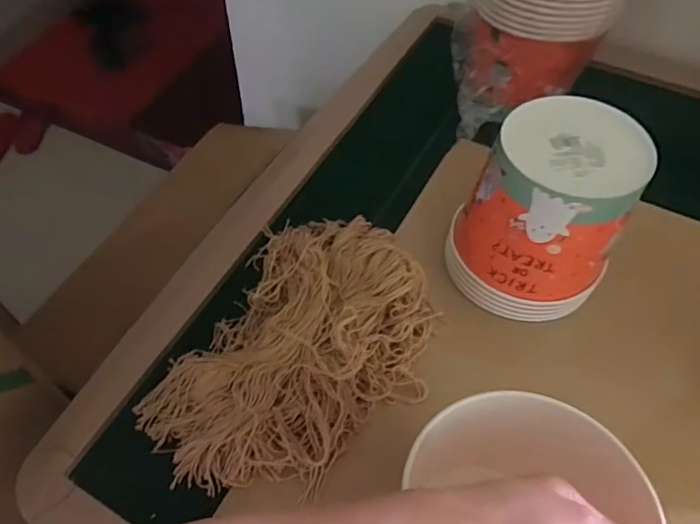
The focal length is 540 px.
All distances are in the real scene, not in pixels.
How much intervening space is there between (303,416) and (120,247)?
707mm

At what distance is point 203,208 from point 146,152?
73.8cm

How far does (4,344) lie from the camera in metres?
0.618

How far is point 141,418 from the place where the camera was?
49.6 centimetres

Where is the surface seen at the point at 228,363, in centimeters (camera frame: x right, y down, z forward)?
(-11.3, 9.5, 48.2)

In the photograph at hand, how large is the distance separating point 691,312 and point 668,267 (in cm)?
7.3

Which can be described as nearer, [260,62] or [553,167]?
[553,167]

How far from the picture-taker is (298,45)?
1.258m

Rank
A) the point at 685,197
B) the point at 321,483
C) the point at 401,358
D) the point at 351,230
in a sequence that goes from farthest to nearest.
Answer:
the point at 685,197 > the point at 351,230 > the point at 401,358 > the point at 321,483

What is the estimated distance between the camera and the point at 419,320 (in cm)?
55.1

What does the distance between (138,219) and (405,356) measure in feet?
2.444

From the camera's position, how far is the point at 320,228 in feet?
2.026

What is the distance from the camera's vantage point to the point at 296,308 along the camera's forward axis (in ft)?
1.668

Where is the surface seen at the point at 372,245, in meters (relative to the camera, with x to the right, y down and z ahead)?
(0.021, -0.015, 0.549)

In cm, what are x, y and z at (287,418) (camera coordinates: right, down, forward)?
(-5.8, 14.5, 47.7)

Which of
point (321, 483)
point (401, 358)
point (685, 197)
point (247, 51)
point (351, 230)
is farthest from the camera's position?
point (247, 51)

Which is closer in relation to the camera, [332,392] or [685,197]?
[332,392]

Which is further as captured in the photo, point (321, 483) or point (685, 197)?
point (685, 197)

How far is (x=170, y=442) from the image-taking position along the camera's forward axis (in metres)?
0.483

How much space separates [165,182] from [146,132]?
726 mm

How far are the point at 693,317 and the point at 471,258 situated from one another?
45.5 centimetres

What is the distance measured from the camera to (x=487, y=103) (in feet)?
2.423

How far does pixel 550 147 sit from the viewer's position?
50.3 centimetres
